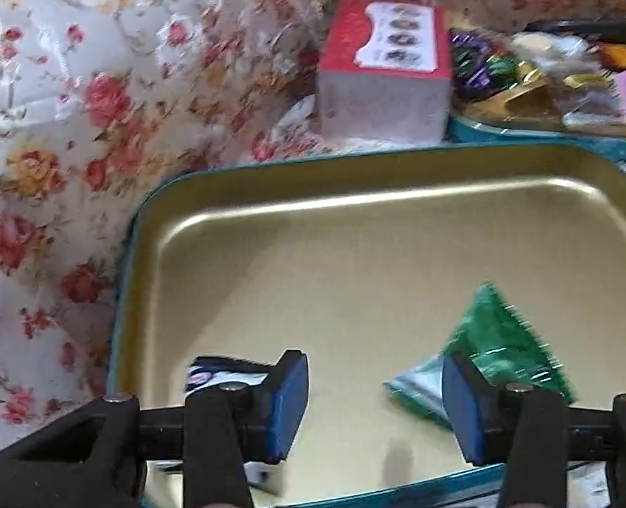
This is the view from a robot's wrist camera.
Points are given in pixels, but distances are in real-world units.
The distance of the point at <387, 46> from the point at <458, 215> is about 6.1 in.
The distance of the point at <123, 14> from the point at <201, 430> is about 9.1 in.
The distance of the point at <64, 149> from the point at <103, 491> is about 7.4 in.
